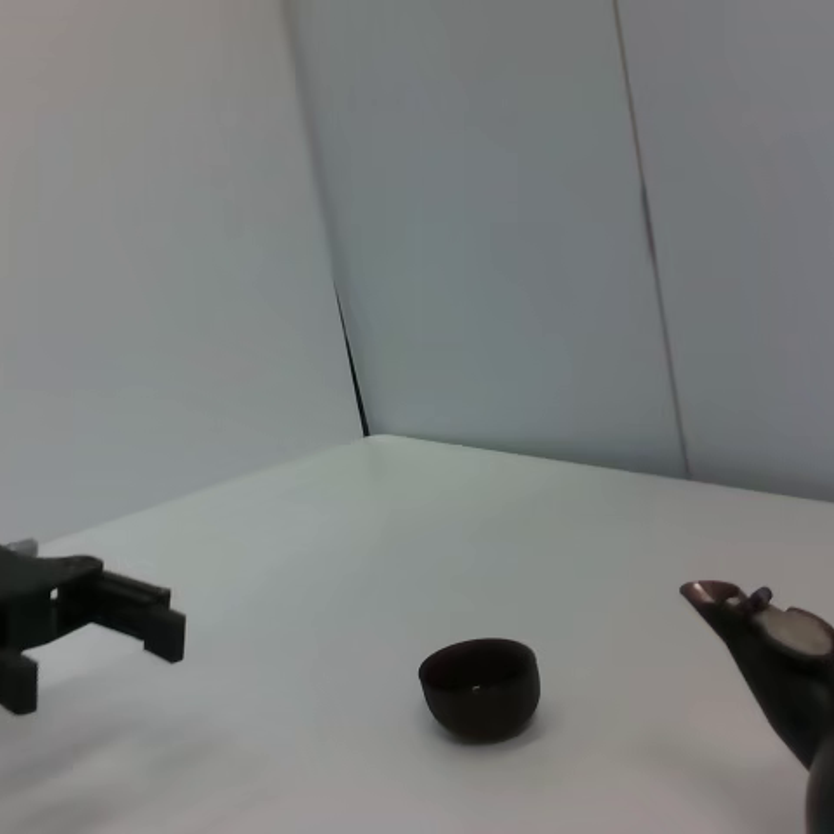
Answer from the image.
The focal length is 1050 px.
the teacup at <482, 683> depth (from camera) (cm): 47.3
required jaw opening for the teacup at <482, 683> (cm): 4.9
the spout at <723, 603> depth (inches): 11.8
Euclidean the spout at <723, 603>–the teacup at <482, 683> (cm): 19.0
